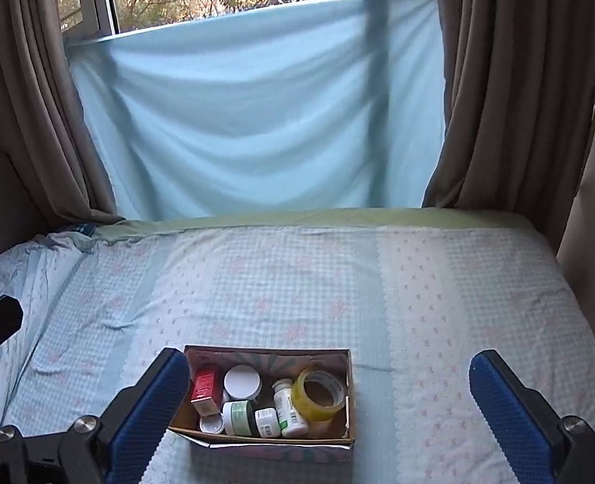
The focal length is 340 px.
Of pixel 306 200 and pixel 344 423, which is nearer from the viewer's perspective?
pixel 344 423

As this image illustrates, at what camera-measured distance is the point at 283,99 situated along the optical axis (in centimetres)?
98.1

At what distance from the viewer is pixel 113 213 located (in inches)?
48.16

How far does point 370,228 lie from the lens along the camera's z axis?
88.7 centimetres

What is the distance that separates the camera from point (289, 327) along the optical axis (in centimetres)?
69.2

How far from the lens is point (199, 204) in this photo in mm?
1253

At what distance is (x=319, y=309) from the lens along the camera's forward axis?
71.6 cm

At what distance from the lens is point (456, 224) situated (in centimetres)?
85.3

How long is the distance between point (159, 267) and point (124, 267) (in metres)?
0.135

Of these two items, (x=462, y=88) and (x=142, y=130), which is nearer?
(x=462, y=88)

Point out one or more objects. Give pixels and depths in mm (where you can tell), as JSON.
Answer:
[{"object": "yellow tape roll", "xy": [318, 395]}, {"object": "white-lidded jar", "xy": [242, 382], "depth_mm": 556}, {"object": "red carton", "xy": [207, 389], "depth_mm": 544}]

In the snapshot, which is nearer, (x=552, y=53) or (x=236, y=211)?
(x=552, y=53)

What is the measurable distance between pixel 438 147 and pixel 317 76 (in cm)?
46.1

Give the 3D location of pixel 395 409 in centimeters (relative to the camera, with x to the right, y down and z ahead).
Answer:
(17.3, 30.1, 52.8)

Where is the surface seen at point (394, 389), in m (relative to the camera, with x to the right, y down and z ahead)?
(0.178, 0.274, 0.558)

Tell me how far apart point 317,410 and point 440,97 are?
93.2 cm

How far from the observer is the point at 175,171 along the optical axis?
46.55 inches

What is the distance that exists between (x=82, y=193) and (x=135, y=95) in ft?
1.320
